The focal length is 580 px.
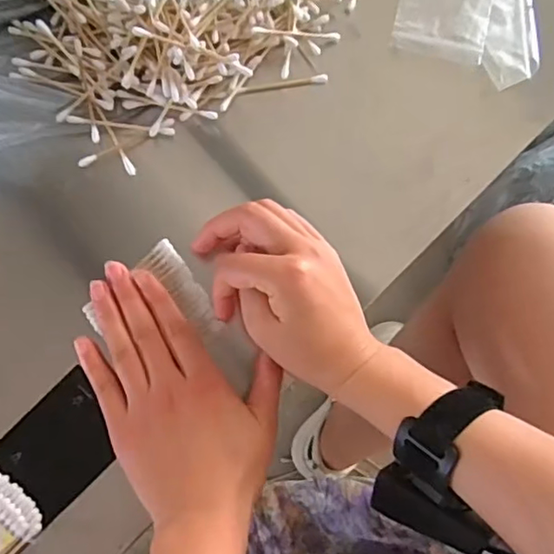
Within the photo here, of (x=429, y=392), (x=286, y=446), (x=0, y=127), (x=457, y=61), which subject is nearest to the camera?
(x=429, y=392)

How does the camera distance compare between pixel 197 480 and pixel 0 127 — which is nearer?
pixel 197 480

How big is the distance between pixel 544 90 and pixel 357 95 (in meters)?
0.139

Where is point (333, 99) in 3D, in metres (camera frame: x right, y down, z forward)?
(0.042, -0.131, 0.434)

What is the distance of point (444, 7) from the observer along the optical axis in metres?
0.438

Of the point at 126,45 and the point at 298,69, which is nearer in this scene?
the point at 126,45

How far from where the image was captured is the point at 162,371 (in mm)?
355

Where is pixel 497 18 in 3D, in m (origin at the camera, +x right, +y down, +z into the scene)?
(0.163, -0.191, 0.440)

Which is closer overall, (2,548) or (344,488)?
(2,548)

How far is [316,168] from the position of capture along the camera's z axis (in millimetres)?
444

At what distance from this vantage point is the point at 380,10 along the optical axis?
435 millimetres

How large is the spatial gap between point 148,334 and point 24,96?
0.183 m

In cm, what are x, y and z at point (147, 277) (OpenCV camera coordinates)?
(-8.4, 0.1, 37.6)

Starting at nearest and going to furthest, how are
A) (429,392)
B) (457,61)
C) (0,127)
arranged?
(429,392)
(0,127)
(457,61)

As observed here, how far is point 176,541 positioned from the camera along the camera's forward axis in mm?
311

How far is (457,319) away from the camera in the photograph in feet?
1.603

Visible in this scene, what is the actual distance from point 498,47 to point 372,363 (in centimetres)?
26.2

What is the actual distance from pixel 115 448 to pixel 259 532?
14.5 cm

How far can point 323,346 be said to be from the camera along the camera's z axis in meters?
0.336

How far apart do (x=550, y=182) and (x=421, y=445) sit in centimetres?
63.5

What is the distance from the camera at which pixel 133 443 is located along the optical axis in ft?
1.138

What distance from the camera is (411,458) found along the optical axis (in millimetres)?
316

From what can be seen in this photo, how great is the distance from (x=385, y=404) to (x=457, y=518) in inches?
3.11
